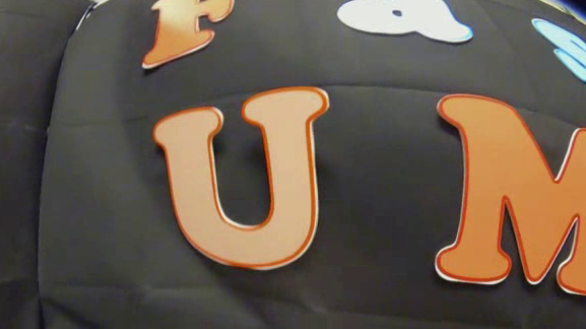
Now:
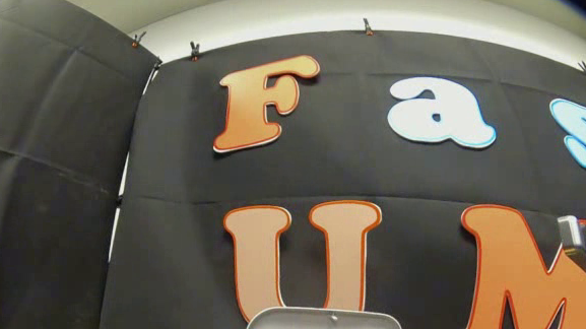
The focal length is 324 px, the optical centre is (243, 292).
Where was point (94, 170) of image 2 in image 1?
[17, 110]
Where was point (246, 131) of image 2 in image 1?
[176, 43]
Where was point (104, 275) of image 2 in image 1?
[35, 213]
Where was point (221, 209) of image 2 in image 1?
[151, 122]
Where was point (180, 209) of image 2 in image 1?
[107, 130]
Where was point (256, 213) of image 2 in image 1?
[185, 118]
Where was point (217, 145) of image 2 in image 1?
[146, 62]
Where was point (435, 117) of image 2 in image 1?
[395, 13]
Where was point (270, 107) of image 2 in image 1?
[202, 17]
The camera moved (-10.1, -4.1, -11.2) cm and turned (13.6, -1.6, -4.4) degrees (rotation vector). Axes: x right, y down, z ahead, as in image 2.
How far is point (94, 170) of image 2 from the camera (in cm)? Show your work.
Same point in image 1: (17, 110)
Lens distortion: too large to triangulate
Depth ≈ 76.6 cm
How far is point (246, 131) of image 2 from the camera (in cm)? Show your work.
Same point in image 1: (176, 43)
Lens distortion: too large to triangulate
Depth ≈ 76.6 cm
